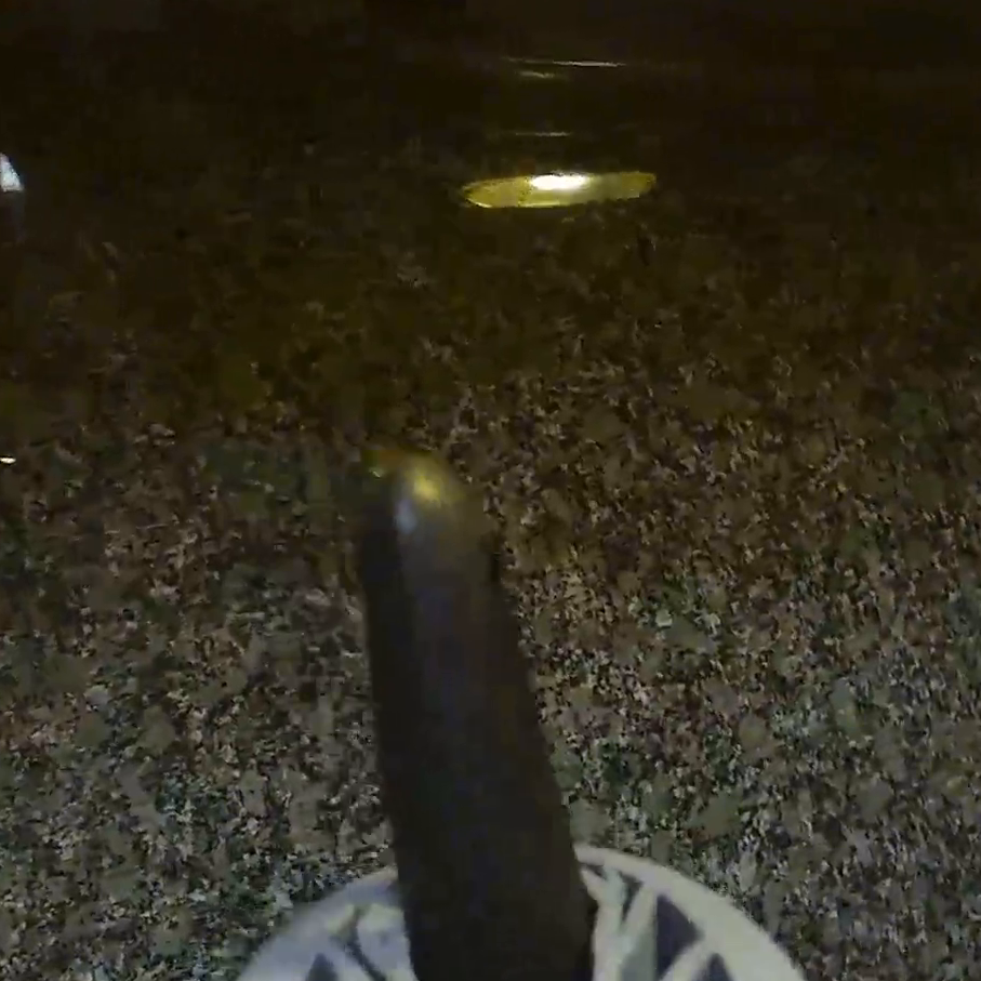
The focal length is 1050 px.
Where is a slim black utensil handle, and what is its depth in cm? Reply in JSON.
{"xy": [454, 715], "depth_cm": 10.6}
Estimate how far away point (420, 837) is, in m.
0.103
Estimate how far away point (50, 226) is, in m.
0.479
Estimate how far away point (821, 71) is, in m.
0.560
